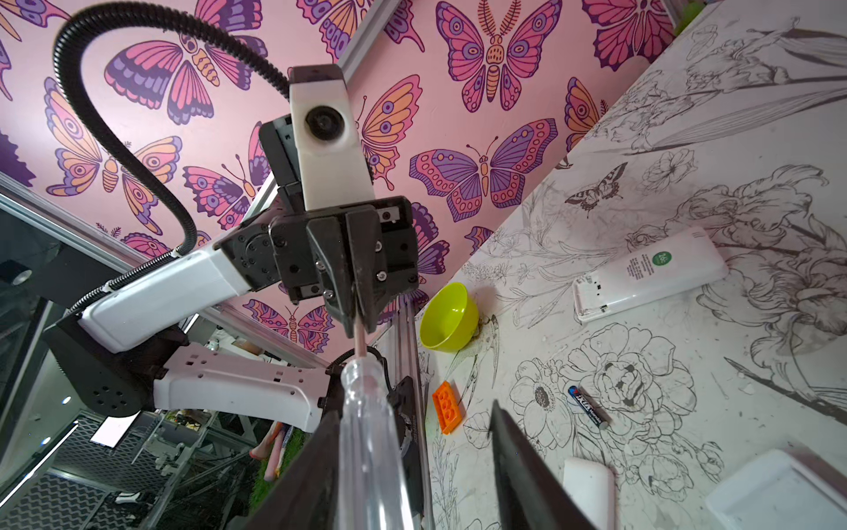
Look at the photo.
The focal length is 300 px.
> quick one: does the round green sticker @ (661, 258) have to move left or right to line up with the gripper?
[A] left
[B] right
A
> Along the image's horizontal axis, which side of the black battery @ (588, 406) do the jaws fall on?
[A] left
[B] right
A
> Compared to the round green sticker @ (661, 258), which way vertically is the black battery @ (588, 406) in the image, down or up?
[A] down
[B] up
A
